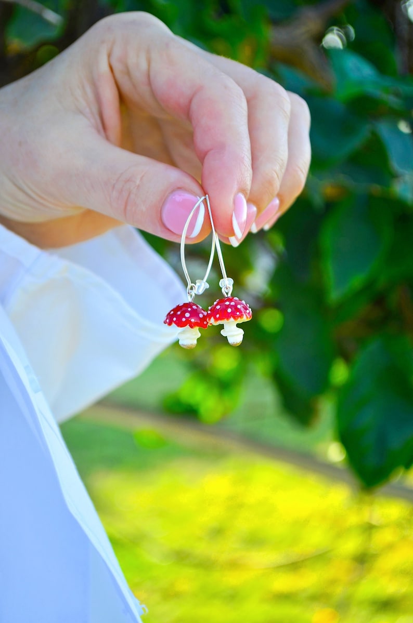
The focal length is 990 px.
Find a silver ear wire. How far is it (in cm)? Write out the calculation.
Position in the image: (215, 244)
Edges: (198, 197), (208, 287)
Apparent size = √((208 - 198)² + (287 - 197)²) = 91 px
Real size ≈ 2.8 cm
Distance = focal length · real size / apparent size = 990 · 2.8 / 91 = 30.5 cm
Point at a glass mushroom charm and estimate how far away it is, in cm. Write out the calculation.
Position in the image: (229, 318)
Edges: (224, 298), (239, 345)
Apparent size = √((239 - 224)² + (345 - 298)²) = 49 px
Real size ≈ 1.5 cm
Distance = focal length · real size / apparent size = 990 · 1.5 / 49 = 30.3 cm
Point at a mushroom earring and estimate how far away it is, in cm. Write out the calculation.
Position in the image: (191, 309)
Edges: (186, 347), (202, 197)
Apparent size = √((202 - 186)² + (347 - 197)²) = 151 px
Real size ≈ 4.6 cm
Distance = focal length · real size / apparent size = 990 · 4.6 / 151 = 30.2 cm
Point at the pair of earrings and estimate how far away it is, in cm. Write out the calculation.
Position in the image: (221, 306)
Edges: (196, 344), (201, 197)
Apparent size = √((201 - 196)² + (344 - 197)²) = 147 px
Real size ≈ 4.4 cm
Distance = focal length · real size / apparent size = 990 · 4.4 / 147 = 29.6 cm
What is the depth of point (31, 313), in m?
0.36
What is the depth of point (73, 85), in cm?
31.8
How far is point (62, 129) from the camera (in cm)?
31.0
